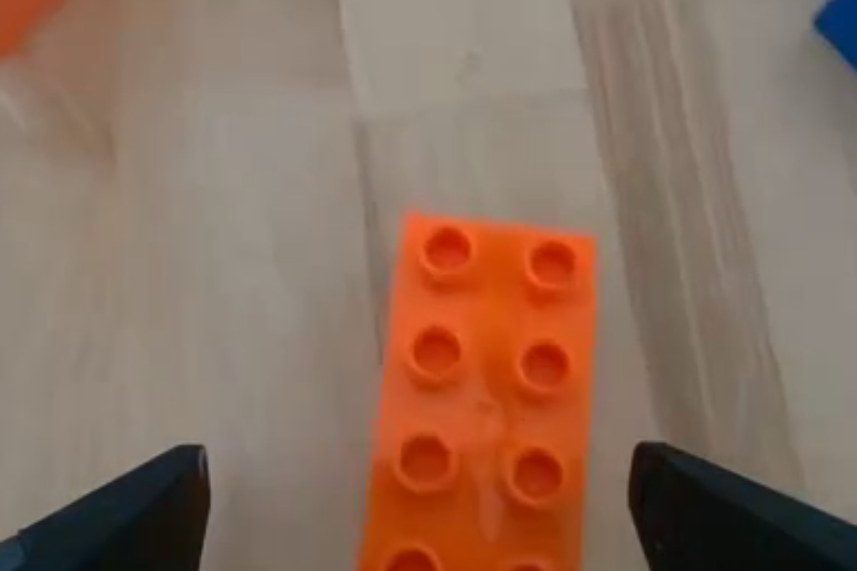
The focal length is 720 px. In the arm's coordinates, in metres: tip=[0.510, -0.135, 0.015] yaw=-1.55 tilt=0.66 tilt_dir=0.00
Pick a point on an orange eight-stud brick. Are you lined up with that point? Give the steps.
Orange eight-stud brick: at (481, 457)
Where the gripper would land if it went straight down: (419, 488)
Offset right in the picture: about 0.008 m
Offset up in the picture: about 0.003 m
Picture right, in the arm's axes = (cos(yaw), sin(yaw)) = (cos(-1.55), sin(-1.55)) = (0.021, -1.000)
Picture up, in the arm's axes = (-sin(yaw), cos(yaw)) = (1.000, 0.021)
Move = offset right * picture right + offset up * picture up = 0.008 * (0.021, -1.000) + 0.003 * (1.000, 0.021) = (0.003, -0.008) m
Goal = tip + move = (0.510, -0.135) + (0.003, -0.008) = (0.513, -0.143) m
Distance to move = sqrt(0.003^2 + (-0.008)^2) = 0.009 m
Lined up (within 0.02 m)? 0.009 < 0.02, so yes
